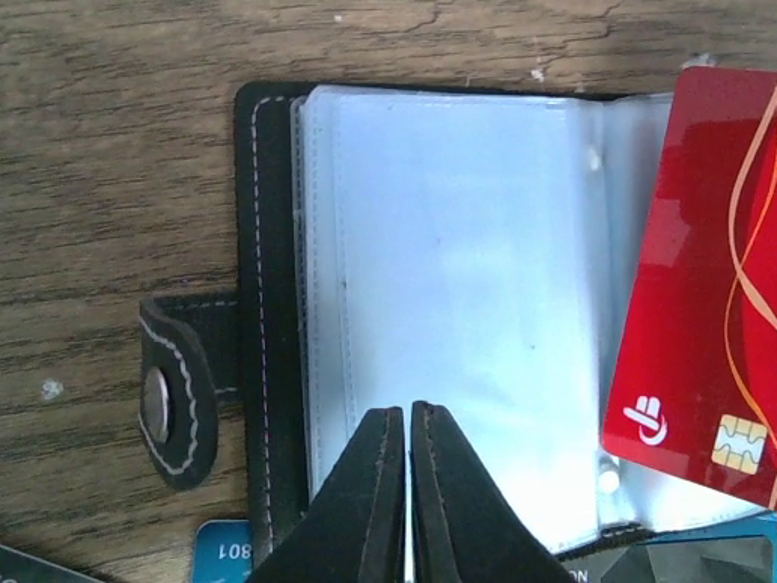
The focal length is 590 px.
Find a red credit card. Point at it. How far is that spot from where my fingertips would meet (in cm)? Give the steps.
Where the fingertips would meet: at (408, 441), depth ≈ 9.5 cm
Red credit card: at (758, 267), depth ≈ 11.4 cm
Forward = object depth - fingertip depth = 11.4 - 9.5 = 1.9 cm
Right of the fingertips ≈ 6.8 cm
Down from the fingertips ≈ -2.7 cm
Total distance = sqrt(forward^2 + right^2 + down^2) = sqrt(1.9^2 + 6.8^2 + (-2.7)^2) = 7.6 cm
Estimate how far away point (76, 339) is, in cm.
10.9
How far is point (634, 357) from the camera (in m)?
0.126
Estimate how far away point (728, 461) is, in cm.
11.8
